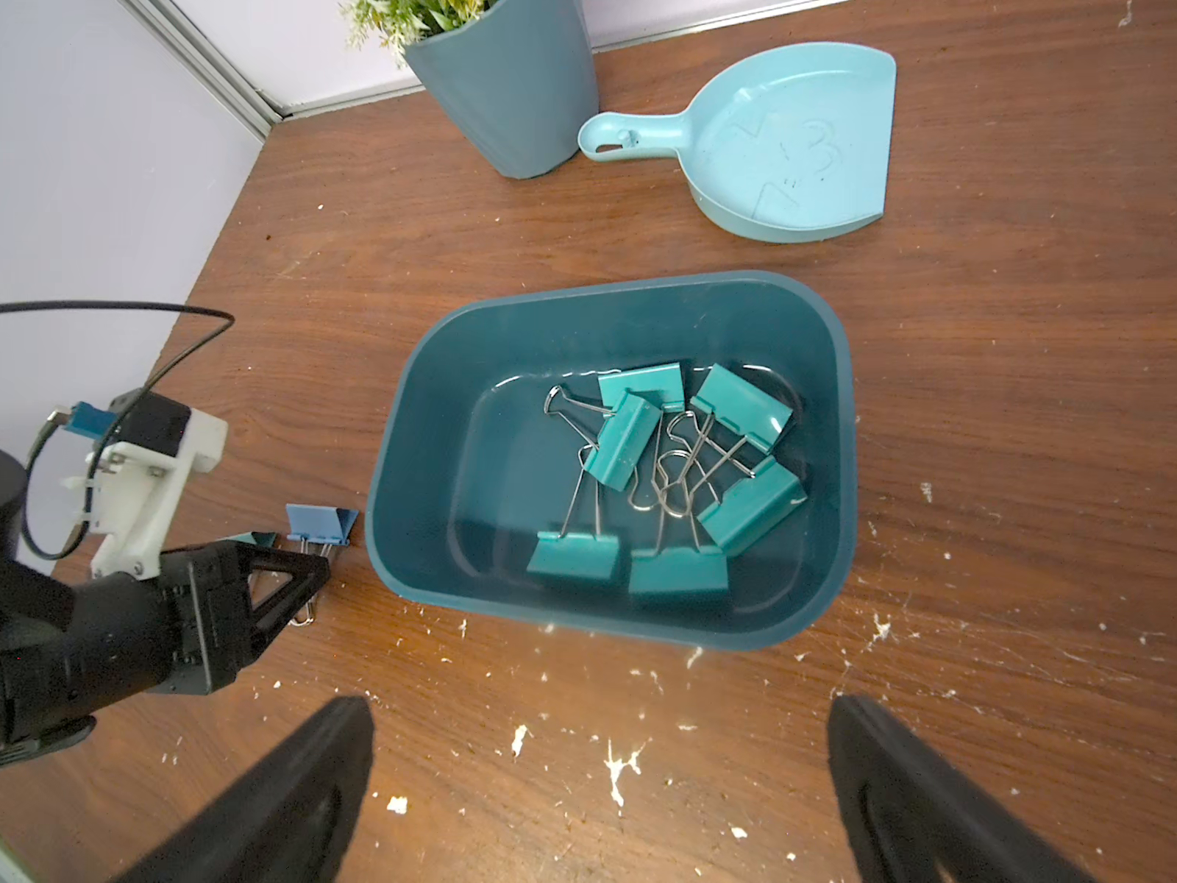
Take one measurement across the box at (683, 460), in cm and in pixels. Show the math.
Actual span ≈ 25.0 cm
Edges: (377, 460), (856, 460)
Apparent span = 856 - 377 = 479 px
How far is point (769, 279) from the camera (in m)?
0.24
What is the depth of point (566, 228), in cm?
39.9
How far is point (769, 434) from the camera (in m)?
0.27
